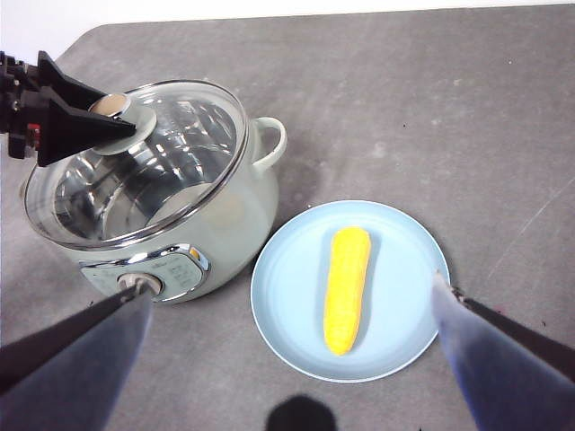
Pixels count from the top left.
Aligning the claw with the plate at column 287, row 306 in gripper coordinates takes 0.6 cm to the left and 17.5 cm down.
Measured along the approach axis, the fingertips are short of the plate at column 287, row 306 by 24.9 cm.
